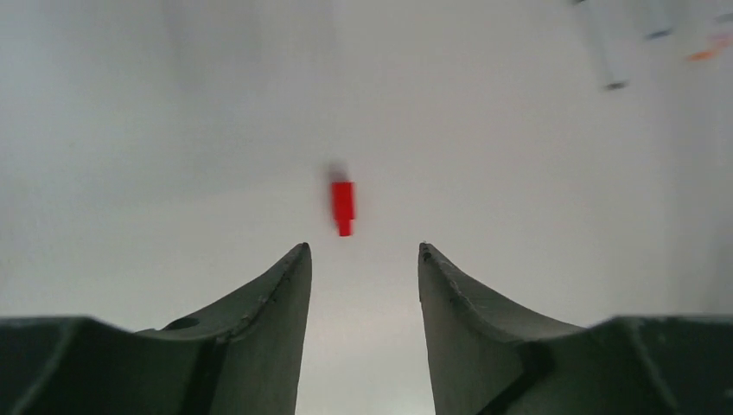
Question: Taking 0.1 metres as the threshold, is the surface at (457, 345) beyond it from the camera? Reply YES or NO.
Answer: NO

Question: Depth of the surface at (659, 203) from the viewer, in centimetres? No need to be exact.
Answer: 31 centimetres

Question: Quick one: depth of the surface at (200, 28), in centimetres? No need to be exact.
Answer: 21 centimetres

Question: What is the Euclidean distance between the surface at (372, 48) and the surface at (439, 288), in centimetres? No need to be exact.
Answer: 18 centimetres

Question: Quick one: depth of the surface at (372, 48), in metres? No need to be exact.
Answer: 0.23 metres

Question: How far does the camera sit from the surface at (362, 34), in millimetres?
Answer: 231 millimetres

